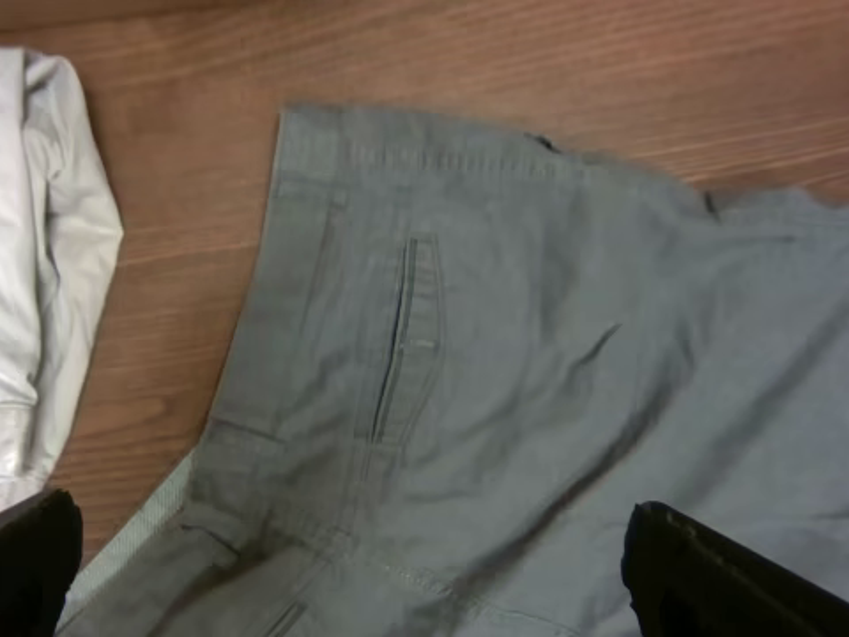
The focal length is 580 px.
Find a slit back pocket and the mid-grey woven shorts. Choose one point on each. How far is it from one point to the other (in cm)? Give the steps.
Slit back pocket: pixel (418, 321), depth ≈ 37.1 cm
Mid-grey woven shorts: pixel (556, 342), depth ≈ 37.2 cm
Difference across the image ≈ 9.1 cm
Depth difference = 37.2 − 37.1 = 0.1 cm
Total distance = √(difference across the image² + depth difference²) = √(9.1² + 0.1²) = 9.1 cm
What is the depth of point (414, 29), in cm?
38.4
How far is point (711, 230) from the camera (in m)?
0.379
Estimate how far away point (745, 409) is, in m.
0.372
